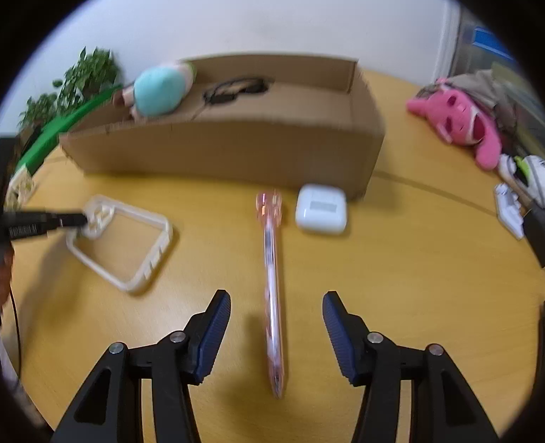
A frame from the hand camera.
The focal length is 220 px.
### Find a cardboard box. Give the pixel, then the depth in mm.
(222, 151), 183 mm

